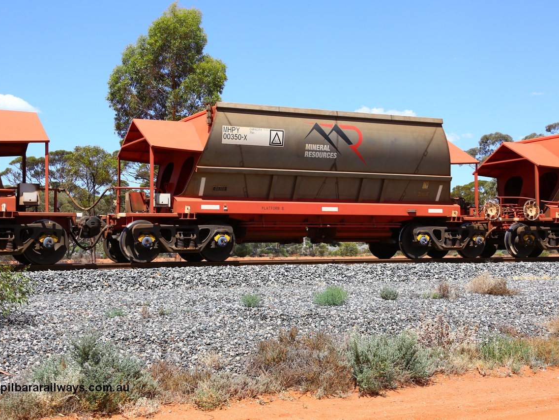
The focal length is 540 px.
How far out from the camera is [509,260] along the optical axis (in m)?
15.5

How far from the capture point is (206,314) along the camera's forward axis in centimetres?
750

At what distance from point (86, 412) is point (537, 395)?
438 centimetres

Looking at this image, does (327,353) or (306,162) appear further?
(306,162)

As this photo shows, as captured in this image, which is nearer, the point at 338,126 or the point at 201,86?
the point at 338,126

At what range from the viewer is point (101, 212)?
30.9 m

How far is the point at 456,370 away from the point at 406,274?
18.3 ft

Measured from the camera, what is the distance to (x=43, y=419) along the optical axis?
4.67 metres

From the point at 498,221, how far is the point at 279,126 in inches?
287

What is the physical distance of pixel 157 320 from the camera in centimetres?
711

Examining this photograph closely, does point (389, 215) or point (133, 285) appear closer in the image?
point (133, 285)

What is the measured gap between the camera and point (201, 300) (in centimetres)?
850

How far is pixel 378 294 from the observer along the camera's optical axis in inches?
377

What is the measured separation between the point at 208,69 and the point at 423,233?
13.5 m

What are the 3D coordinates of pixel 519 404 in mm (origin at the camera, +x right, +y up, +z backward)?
(2313, -1869, -5252)

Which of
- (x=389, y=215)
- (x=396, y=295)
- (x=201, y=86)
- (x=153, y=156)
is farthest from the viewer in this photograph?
(x=201, y=86)

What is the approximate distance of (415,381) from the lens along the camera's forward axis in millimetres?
5942

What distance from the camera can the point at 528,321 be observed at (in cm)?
785

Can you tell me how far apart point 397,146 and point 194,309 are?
867 cm

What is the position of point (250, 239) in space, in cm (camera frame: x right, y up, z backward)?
(-74, -75, -1392)

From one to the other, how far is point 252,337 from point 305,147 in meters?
7.74

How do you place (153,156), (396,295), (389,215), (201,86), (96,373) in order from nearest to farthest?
(96,373), (396,295), (153,156), (389,215), (201,86)

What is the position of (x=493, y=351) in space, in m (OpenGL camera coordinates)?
(2.58, -1.70, -6.57)
